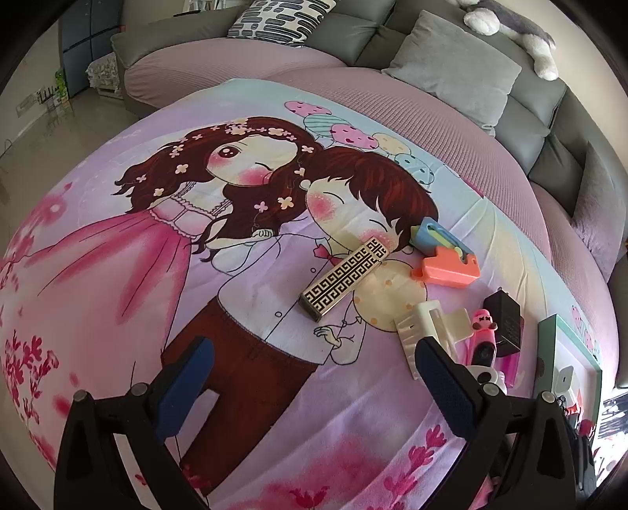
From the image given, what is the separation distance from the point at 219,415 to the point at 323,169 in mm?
220

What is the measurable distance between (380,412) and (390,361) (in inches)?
1.43

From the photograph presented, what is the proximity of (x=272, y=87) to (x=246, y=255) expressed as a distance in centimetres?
32.6

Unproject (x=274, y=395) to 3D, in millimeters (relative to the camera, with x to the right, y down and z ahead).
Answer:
(-22, 74, 128)

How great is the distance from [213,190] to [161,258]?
74 mm

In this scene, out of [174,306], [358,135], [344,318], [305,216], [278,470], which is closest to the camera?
[278,470]

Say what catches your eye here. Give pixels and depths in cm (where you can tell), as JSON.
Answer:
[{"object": "gold patterned box", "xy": [345, 278], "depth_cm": 16.3}, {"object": "floor", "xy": [35, 144]}, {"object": "orange block", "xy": [448, 269], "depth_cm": 17.5}, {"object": "cream clip", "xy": [427, 329], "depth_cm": 13.7}]

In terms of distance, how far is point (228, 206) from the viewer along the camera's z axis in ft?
0.596

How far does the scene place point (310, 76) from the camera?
0.407 m

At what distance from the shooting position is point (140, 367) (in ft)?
0.371

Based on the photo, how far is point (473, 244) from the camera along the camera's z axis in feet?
0.733

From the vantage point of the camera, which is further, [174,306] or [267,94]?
[267,94]

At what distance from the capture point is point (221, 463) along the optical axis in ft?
0.327

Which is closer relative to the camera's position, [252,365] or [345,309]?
[252,365]

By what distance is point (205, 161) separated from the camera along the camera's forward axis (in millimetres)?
197

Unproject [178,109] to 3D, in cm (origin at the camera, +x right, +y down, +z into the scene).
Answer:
(-18.5, -22.2, 23.8)

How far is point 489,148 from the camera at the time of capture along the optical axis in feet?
1.400

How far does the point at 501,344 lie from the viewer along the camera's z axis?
15.6 cm
